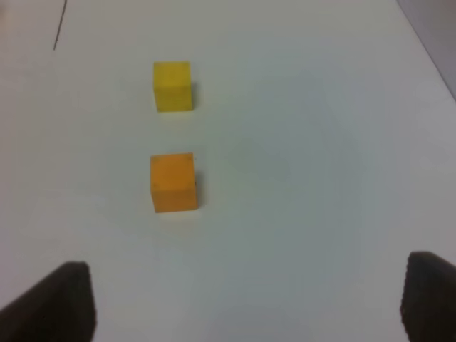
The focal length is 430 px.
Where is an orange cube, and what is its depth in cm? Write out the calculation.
Position in the image: (172, 182)
Opposite edges: (170, 155), (175, 211)
Apparent size = sqrt((175 - 170)^2 + (211 - 155)^2) = 56 px
True size: about 5.3 cm
Distance from the camera = focal length * true size / apparent size = 430 * 5.3 / 56 = 40.7 cm
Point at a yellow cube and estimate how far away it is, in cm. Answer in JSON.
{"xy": [172, 85], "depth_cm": 46.1}
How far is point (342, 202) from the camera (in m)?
0.43
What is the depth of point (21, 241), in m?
0.39
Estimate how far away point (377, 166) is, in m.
0.46
